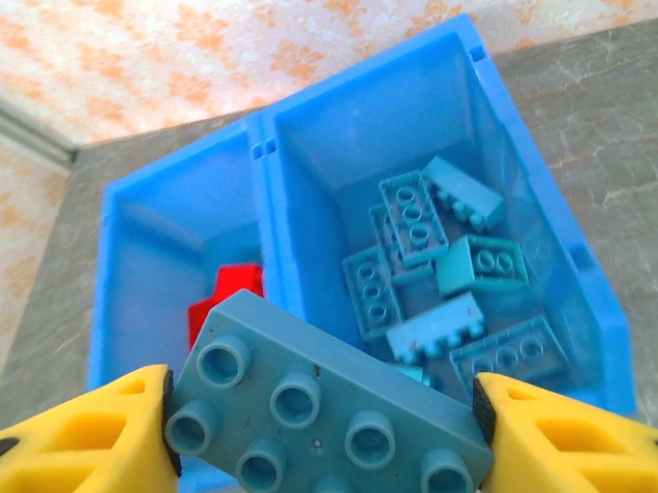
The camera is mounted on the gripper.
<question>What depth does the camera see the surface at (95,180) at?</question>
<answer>about 0.544 meters</answer>
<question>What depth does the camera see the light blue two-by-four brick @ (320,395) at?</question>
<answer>about 0.077 meters</answer>
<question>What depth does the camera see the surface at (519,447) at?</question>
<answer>about 0.067 meters</answer>
